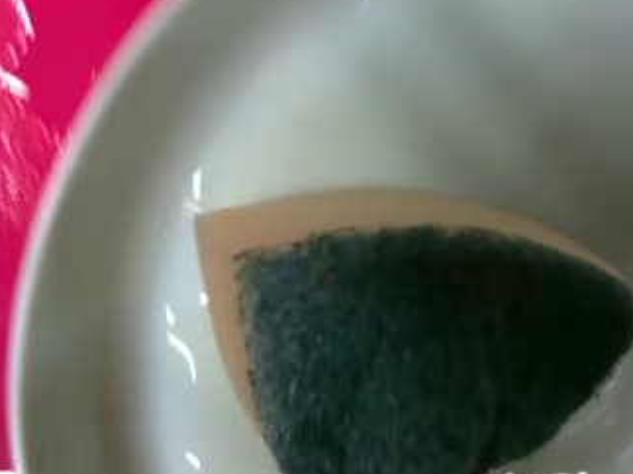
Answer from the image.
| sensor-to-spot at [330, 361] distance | 0.08 m. |
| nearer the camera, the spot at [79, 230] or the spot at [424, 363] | The spot at [424, 363]. |
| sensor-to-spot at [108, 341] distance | 0.11 m. |
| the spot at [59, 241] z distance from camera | 0.11 m. |
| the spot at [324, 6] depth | 0.10 m. |
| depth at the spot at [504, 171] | 0.11 m. |
